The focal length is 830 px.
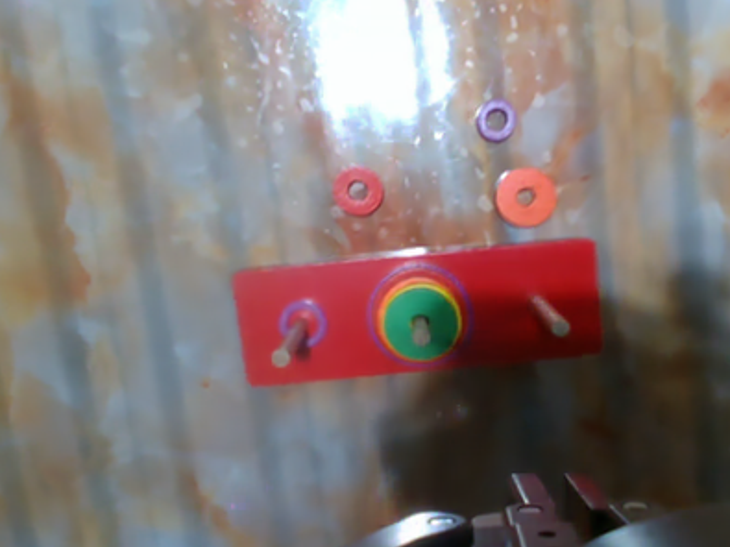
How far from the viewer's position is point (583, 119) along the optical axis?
407 millimetres

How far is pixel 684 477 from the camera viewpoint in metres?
0.43

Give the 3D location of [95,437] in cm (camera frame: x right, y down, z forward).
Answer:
(-14.0, 8.5, 44.3)

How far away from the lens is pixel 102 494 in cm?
44.7

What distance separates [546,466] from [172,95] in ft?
0.87

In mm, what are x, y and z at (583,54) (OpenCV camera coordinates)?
(105, -106, 403)

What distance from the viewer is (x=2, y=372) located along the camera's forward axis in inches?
17.35

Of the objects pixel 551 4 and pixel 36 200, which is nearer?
pixel 551 4

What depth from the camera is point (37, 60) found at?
418 mm

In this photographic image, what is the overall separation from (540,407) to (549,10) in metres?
0.20

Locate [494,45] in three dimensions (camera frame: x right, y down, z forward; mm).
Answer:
(63, -110, 405)

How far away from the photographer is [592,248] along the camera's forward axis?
0.41 meters

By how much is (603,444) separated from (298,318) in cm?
17.2

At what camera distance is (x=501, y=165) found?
0.41 metres

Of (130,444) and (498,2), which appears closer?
(498,2)

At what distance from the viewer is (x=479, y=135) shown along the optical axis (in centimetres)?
41.1

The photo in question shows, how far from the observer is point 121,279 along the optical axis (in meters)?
0.43

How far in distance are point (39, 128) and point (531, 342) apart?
264 mm

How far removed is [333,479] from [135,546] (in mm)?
112

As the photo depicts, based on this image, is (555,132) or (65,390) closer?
(555,132)

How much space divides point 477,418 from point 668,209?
143mm
